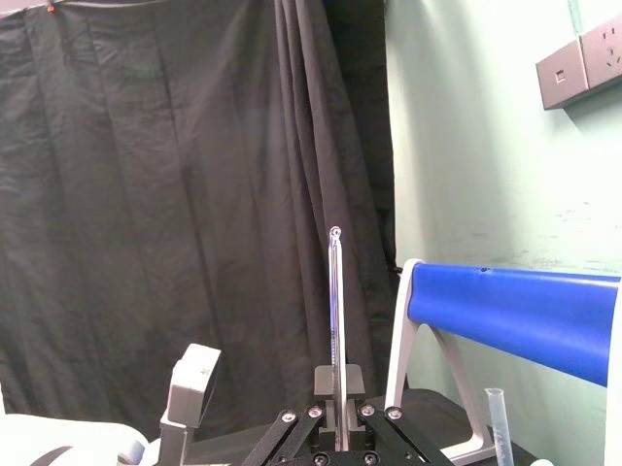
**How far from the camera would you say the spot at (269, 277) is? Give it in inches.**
Looks like 45.0 in.

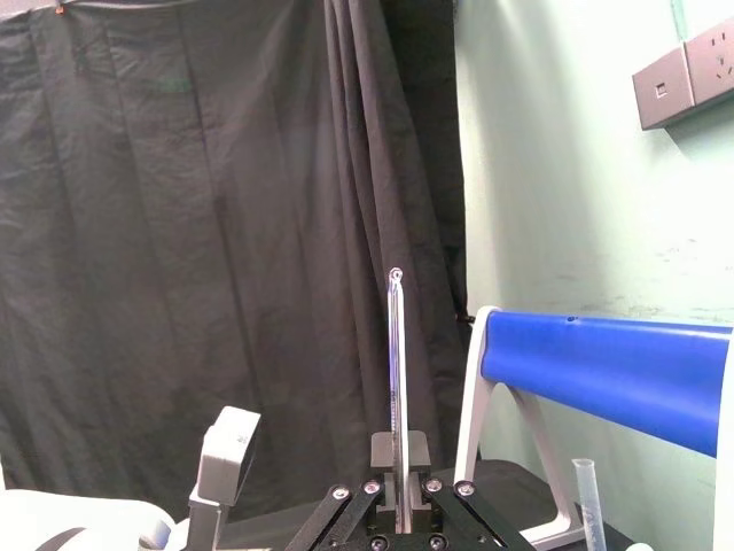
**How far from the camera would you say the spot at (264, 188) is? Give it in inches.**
Looks like 45.3 in.

